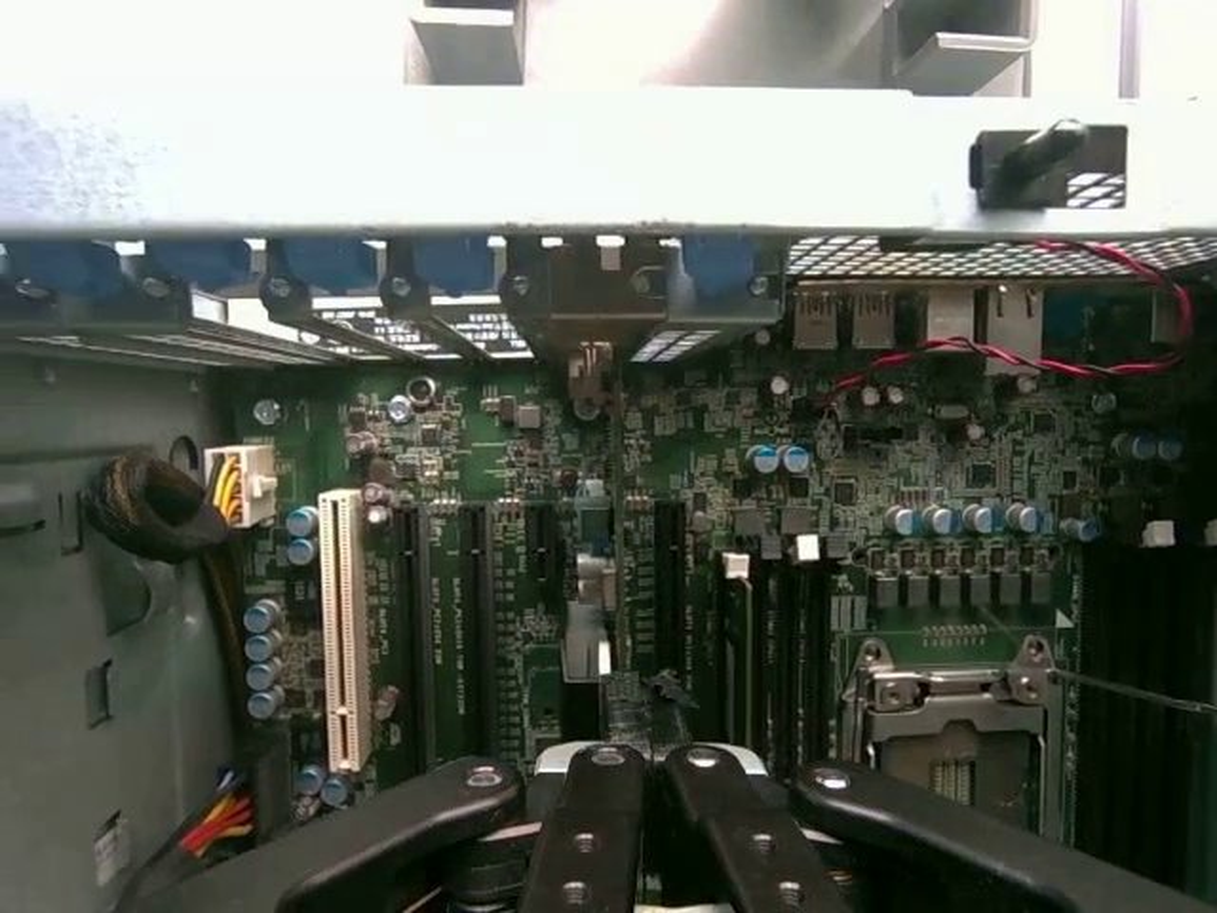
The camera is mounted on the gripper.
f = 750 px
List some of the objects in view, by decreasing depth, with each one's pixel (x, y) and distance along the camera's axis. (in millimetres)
1. black RAM slot: [670, 518], 236 mm
2. blue capacitor: [335, 792], 235 mm
3. blue capacitor: [309, 780], 234 mm
4. blue capacitor: [795, 459], 234 mm
5. blue capacitor: [765, 459], 232 mm
6. black PCI slot: [542, 535], 232 mm
7. blue capacitor: [265, 704], 231 mm
8. blue capacitor: [261, 676], 231 mm
9. blue capacitor: [263, 615], 231 mm
10. blue capacitor: [259, 647], 230 mm
11. black PCI slot: [411, 524], 230 mm
12. black PCI slot: [474, 520], 230 mm
13. blue capacitor: [301, 522], 230 mm
14. blue capacitor: [301, 552], 229 mm
15. white PCI slot: [343, 554], 224 mm
16. white power connector: [257, 478], 219 mm
17. multicolored wire bundle: [229, 816], 209 mm
18. multicolored wire bundle: [225, 482], 208 mm
19. black cable bundle: [141, 503], 174 mm

